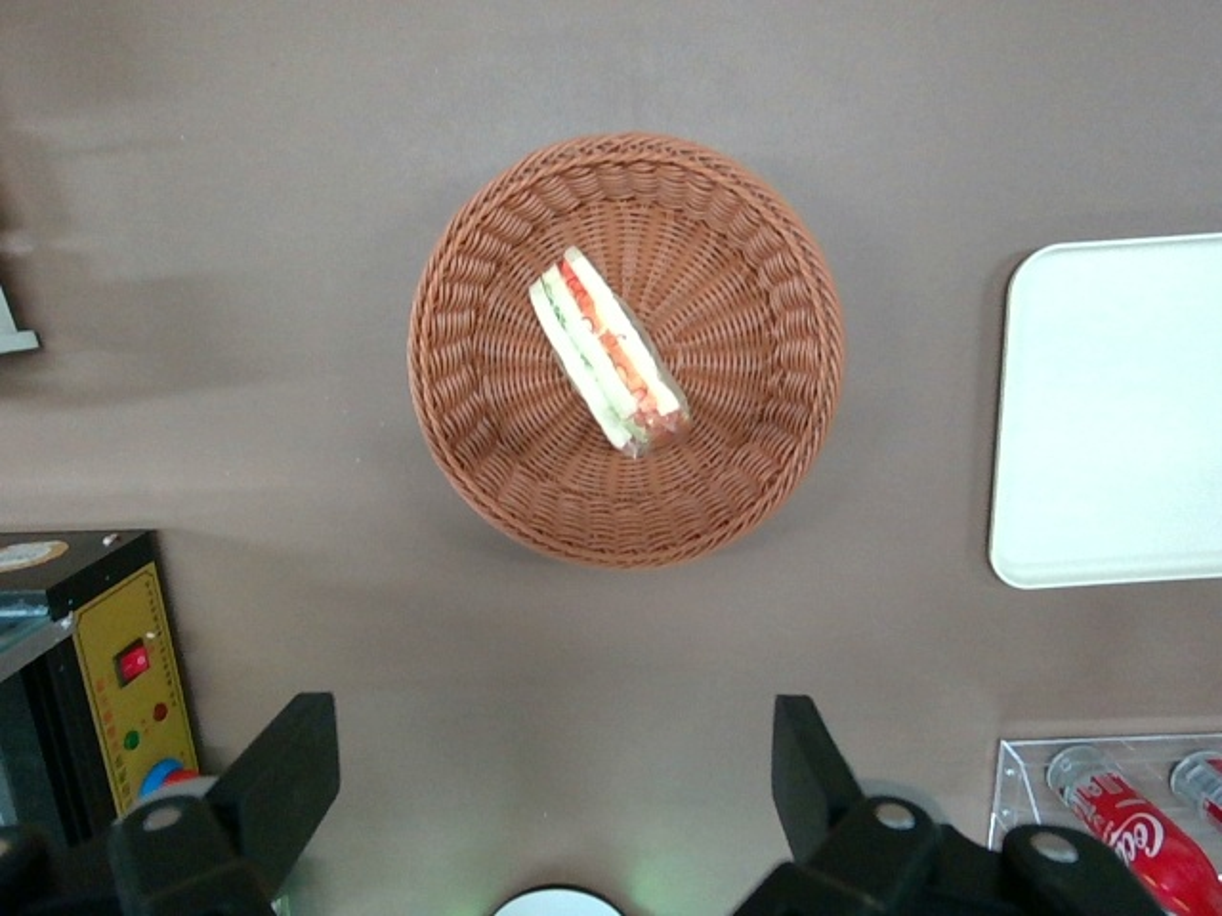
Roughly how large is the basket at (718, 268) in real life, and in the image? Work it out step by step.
Physical size: about 29.0 cm
Edges: (409, 351), (842, 351)
Apparent size = 842 - 409 = 433 px
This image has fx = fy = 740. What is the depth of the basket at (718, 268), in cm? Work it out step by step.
Distance from the camera = focal length * physical size / apparent size = 740 * 29.0 / 433 = 49.6 cm
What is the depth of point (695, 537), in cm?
53.7
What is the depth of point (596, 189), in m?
0.498
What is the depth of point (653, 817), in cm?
66.2
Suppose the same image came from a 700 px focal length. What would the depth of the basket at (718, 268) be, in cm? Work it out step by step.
Distance from the camera = focal length * physical size / apparent size = 700 * 29.0 / 433 = 46.9 cm
